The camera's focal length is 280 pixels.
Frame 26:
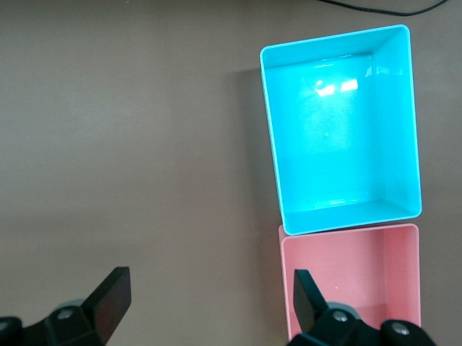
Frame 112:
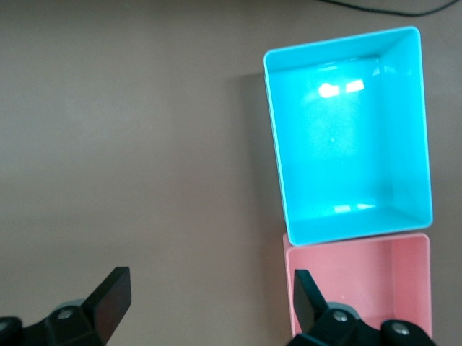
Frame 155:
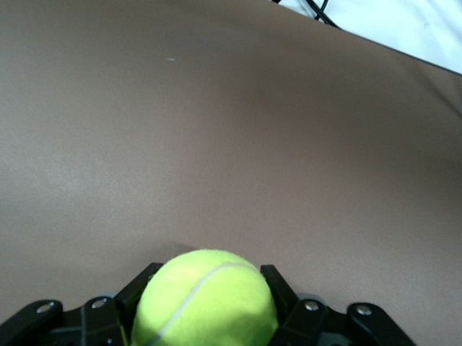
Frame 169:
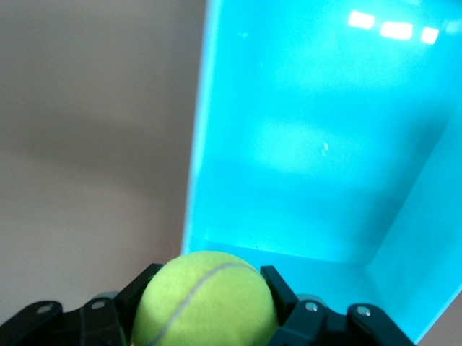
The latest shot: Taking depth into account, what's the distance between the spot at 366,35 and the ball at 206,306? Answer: Going straight from the spot at 366,35 to the ball at 206,306 covers 0.264m.
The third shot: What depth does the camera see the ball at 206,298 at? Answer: The range from the camera to the ball at 206,298 is 0.107m.
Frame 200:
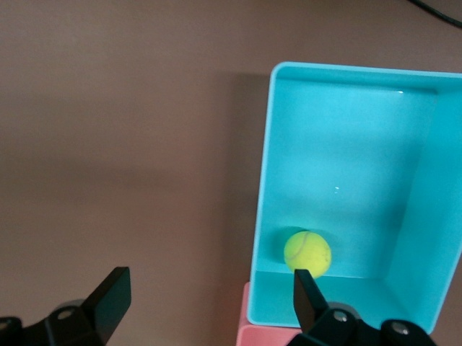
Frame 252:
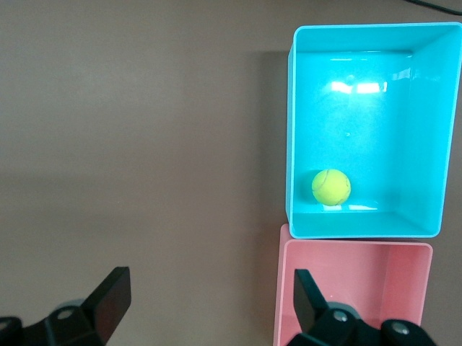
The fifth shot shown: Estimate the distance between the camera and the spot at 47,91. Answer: The estimated depth of the spot at 47,91 from the camera is 0.377m.
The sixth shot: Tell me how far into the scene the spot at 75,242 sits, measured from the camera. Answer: The estimated depth of the spot at 75,242 from the camera is 0.562m.
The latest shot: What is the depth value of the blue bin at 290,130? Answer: The blue bin at 290,130 is at a depth of 0.467m.
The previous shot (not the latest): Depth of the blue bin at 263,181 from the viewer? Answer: The blue bin at 263,181 appears at a camera distance of 0.304m.
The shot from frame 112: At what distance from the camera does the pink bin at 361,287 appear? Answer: The z-distance from the camera to the pink bin at 361,287 is 0.579m.
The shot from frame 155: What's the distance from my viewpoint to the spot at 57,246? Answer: The distance from the camera to the spot at 57,246 comes out to 0.164m.
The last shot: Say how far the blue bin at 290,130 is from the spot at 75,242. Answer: The straight-line distance between the blue bin at 290,130 and the spot at 75,242 is 0.477m.
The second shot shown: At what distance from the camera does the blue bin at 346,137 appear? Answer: The distance between the lens and the blue bin at 346,137 is 0.547m.
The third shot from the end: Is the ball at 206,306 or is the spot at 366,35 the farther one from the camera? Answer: Of the ball at 206,306 and the spot at 366,35, the one sitting further away is the spot at 366,35.
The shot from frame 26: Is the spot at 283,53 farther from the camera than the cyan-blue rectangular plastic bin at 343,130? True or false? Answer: false
